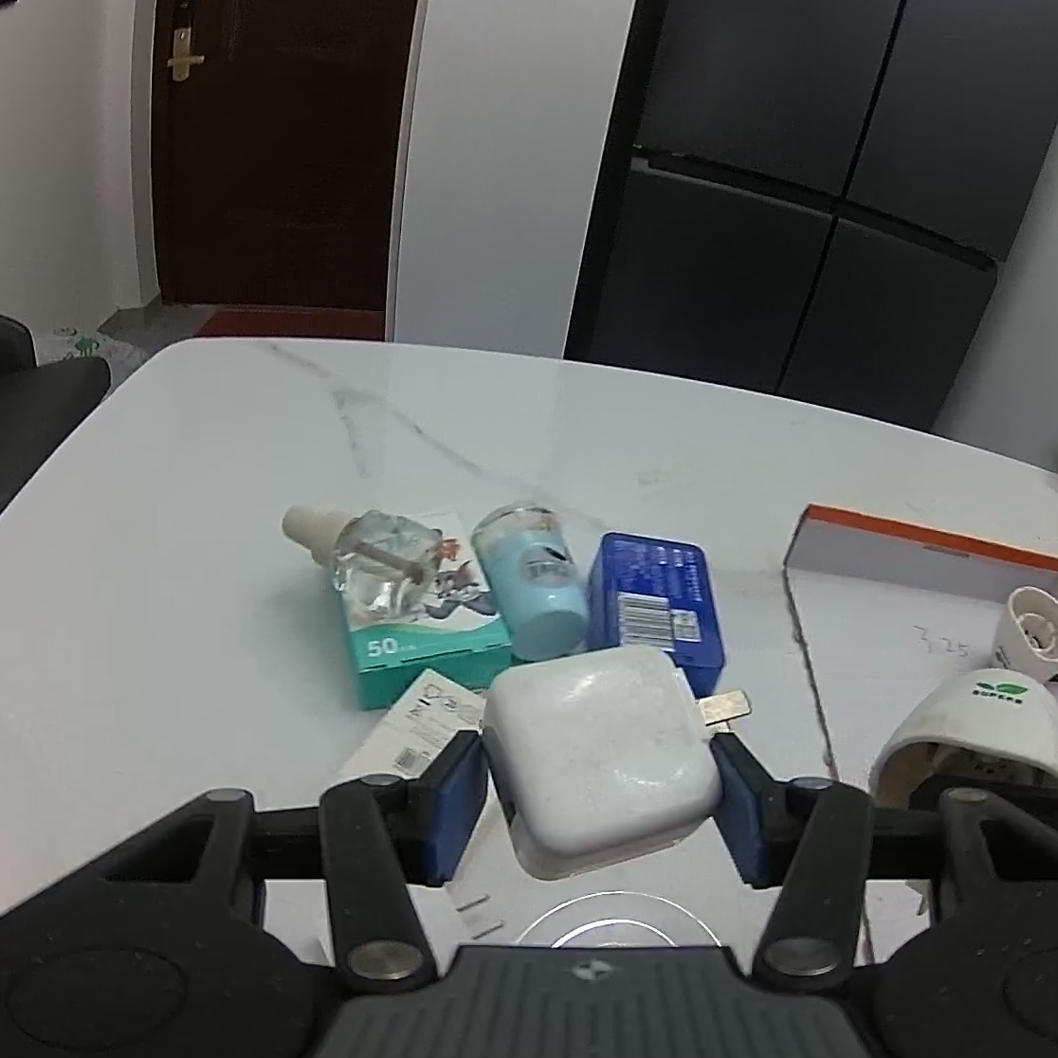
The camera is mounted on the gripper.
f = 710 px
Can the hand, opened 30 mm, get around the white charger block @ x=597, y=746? No.
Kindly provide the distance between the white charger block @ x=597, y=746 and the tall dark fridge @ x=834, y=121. Somewhere around 1329 mm.
